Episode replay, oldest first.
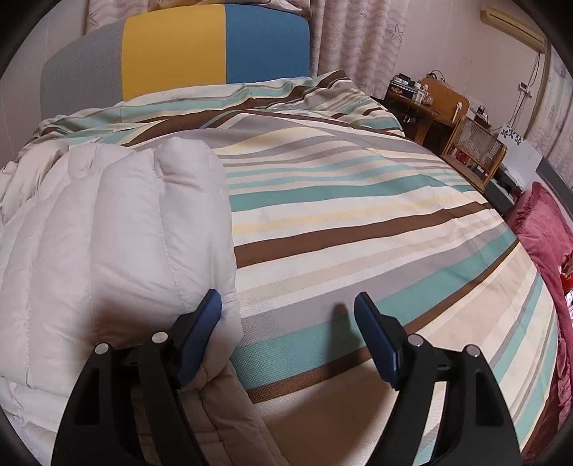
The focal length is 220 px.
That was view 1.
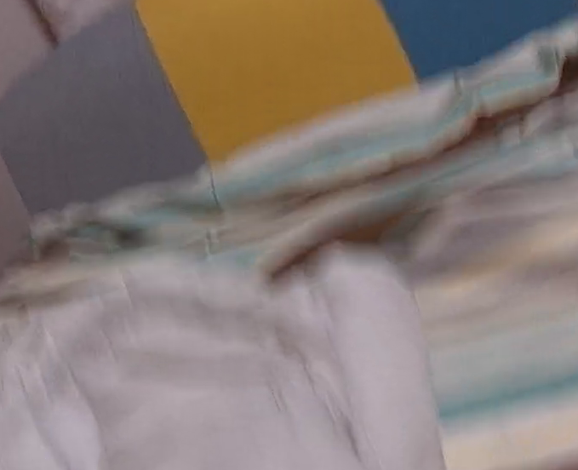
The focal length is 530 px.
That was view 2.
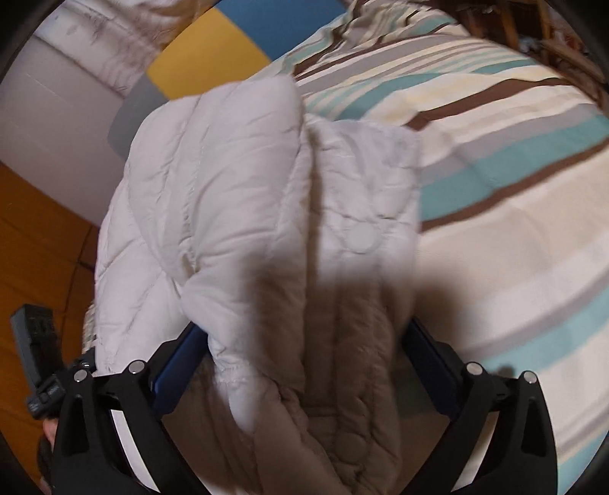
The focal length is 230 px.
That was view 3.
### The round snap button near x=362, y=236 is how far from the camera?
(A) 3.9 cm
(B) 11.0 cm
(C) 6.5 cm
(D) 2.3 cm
B

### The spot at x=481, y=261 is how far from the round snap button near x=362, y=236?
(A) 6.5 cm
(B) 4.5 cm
A

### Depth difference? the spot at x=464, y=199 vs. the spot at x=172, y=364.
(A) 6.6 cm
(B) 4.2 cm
B

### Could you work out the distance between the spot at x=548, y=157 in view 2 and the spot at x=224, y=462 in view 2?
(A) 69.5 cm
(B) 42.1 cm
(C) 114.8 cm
B

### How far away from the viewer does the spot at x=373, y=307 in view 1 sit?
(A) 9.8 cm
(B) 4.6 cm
A

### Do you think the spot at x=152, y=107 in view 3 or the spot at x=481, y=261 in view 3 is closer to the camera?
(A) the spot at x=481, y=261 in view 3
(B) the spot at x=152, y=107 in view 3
A

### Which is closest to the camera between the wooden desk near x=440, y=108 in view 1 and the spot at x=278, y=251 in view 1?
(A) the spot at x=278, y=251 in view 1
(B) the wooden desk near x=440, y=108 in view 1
A

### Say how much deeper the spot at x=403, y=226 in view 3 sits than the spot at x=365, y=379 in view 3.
2.4 cm

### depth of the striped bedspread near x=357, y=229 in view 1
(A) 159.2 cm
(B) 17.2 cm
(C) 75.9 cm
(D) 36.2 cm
B

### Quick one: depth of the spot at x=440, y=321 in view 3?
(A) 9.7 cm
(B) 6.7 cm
A

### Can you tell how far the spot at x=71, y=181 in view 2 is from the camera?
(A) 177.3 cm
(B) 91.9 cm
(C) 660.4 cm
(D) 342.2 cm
B

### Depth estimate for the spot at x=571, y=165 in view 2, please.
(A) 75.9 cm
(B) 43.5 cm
B

